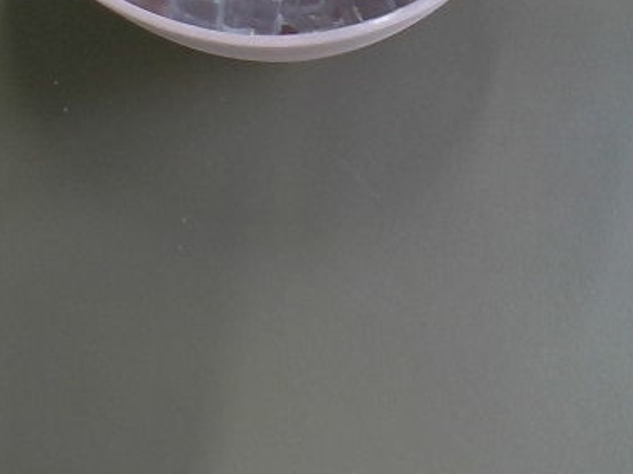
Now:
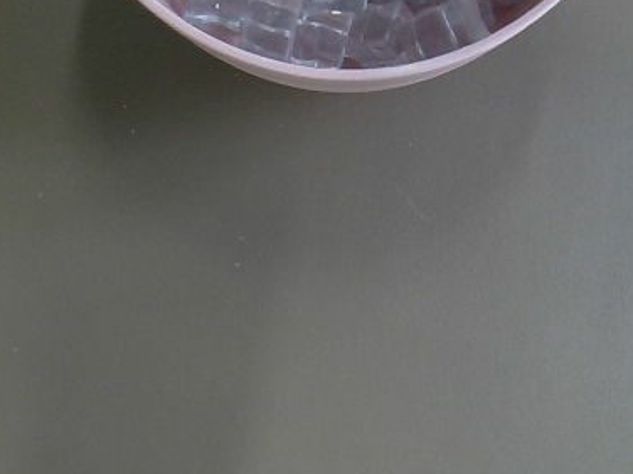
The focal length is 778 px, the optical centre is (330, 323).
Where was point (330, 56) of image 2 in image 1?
[266, 23]
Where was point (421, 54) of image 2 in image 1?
[359, 18]
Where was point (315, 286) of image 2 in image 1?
[262, 268]
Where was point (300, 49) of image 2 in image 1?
[234, 16]
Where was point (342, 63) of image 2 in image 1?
[279, 30]
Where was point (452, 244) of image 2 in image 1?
[403, 220]
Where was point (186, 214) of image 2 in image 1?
[124, 195]
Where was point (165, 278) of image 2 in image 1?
[105, 263]
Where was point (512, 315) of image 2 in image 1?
[468, 292]
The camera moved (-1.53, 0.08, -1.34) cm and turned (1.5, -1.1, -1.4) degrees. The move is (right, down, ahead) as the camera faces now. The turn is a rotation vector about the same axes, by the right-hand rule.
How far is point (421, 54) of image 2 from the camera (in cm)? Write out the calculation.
Match in image 1: (359, 18)
Lens distortion: small
Corrected for the turn = (359, 18) rotated by (-1.5, 1.1, 1.4) degrees = (381, 42)
Parallax in x = 381 - 421 = -40 px
Pixels from centre = 381 - 330 = 51 px
Depth = (focal length · move right - pixels from centre · move ahead) / parallax = (778 · (-1.53) - 51 · (-1.34)) / (-40) = (-1190.34 - (-68.34)) / (-40) = -1122 / (-40) = 28.1 cm
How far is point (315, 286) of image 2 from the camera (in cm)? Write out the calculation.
Match in image 1: (262, 268)
Lens distortion: small
Corrected for the turn = (262, 268) rotated by (-1.5, 1.1, 1.4) degrees = (278, 287)
Parallax in x = 278 - 315 = -37 px
Pixels from centre = 278 - 330 = -52 px
Depth = (focal length · move right - pixels from centre · move ahead) / parallax = (778 · (-1.53) - (-52) · (-1.34)) / (-37) = (-1190.34 - 69.68) / (-37) = -1260.02 / (-37) = 34.1 cm
